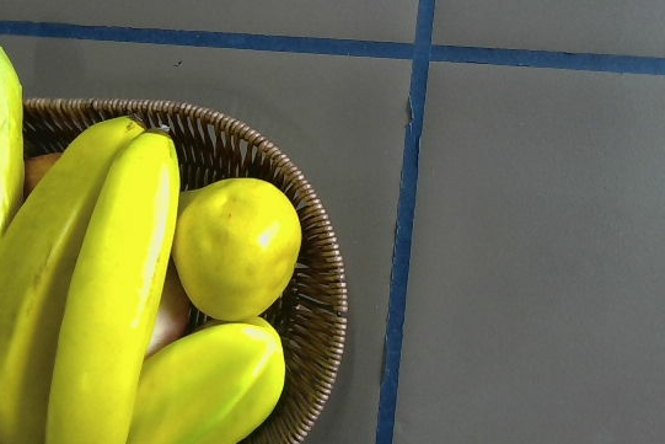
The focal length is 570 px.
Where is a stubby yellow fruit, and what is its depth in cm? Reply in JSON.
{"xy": [235, 247], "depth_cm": 28.0}
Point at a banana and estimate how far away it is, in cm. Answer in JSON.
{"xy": [123, 256], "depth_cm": 26.5}
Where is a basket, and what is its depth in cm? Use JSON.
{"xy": [216, 145], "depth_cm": 34.3}
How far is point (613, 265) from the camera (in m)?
0.332
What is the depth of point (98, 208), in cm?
27.5
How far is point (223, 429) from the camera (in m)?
0.293
